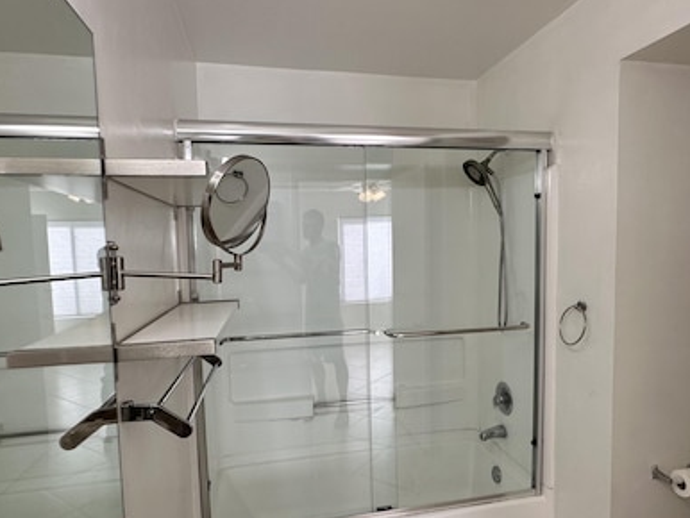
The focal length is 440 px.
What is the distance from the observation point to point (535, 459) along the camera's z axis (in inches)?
78.5

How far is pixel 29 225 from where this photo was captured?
2.33 ft

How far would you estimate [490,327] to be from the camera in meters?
2.31

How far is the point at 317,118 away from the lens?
2.48m

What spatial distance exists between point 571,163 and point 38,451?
1.91 metres

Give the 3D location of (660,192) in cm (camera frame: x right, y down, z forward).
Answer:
(114, -24, 156)

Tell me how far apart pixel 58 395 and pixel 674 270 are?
6.21ft

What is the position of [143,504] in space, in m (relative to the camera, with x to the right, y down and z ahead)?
(-0.51, 0.63, 1.12)

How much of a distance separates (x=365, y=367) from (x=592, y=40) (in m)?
1.83

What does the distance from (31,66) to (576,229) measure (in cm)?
178

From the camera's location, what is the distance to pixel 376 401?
2462mm

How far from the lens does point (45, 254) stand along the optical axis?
75cm

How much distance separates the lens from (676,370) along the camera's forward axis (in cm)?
159

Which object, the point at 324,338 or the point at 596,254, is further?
the point at 324,338

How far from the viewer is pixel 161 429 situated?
52.0 inches

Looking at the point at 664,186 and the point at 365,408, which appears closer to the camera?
the point at 664,186

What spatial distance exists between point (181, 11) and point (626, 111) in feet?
5.68

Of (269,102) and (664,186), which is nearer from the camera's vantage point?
(664,186)

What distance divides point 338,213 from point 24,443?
6.08ft

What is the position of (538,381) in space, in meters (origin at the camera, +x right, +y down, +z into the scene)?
(0.91, 0.58, 2.01)
